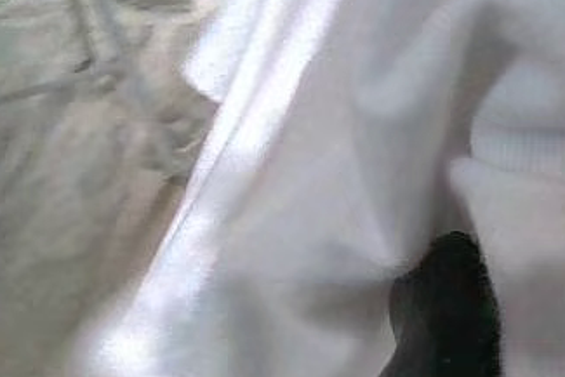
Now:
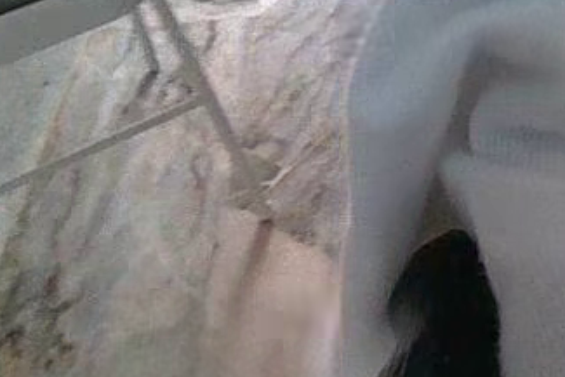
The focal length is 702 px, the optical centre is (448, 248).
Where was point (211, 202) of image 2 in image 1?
[126, 162]
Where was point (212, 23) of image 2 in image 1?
[148, 27]
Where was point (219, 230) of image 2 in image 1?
[131, 184]
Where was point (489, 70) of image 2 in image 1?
moved
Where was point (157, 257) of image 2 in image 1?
[70, 202]
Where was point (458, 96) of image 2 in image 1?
moved
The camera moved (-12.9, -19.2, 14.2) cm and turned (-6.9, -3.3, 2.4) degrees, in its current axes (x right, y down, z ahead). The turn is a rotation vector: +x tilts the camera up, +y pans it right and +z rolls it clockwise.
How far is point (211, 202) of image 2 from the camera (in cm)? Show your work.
Match in image 1: (126, 162)
Lens distortion: small
With the camera's turn undone = (126, 162) rotated by (6.9, 3.3, -2.4) degrees = (163, 91)
Parallax in y = 91 − 202 = -111 px
Pixels from centre = 91 − 248 = -157 px
Depth = (focal length × move down − pixels from centre × move ahead) ÷ parallax = (702 × (-19.2) − (-157) × 14.2) ÷ (-111) = (-13478.4 − (-2229.4)) ÷ (-111) = -11249 ÷ (-111) = 101.3 cm
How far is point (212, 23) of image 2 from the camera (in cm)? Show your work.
Match in image 1: (148, 27)
Lens distortion: small
With the camera's turn undone = (148, 27) rotated by (6.9, 3.3, -2.4) degrees = (172, -51)
Parallax in y = -51 − 23 = -74 px
Pixels from centre = -51 − 248 = -299 px
Depth = (focal length × move down − pixels from centre × move ahead) ÷ parallax = (702 × (-19.2) − (-299) × 14.2) ÷ (-74) = (-13478.4 − (-4245.8)) ÷ (-74) = -9232.6 ÷ (-74) = 124.8 cm
